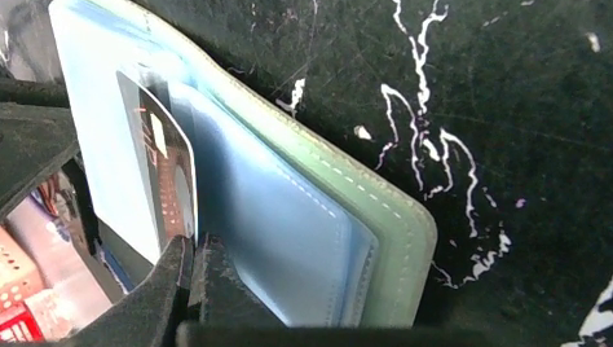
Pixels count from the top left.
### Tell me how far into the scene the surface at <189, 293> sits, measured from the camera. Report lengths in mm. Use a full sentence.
In camera coordinates, the surface at <189, 293> has a depth of 100 millimetres.

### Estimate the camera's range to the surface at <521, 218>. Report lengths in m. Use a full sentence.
The distance between the lens and the surface at <521, 218> is 0.090 metres.

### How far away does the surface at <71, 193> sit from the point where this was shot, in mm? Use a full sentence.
From the lens, the surface at <71, 193> is about 308 millimetres away.

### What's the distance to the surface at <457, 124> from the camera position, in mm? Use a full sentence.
The surface at <457, 124> has a depth from the camera of 92 millimetres.

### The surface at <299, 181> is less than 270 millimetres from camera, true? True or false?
true

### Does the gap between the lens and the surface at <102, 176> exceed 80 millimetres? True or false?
true

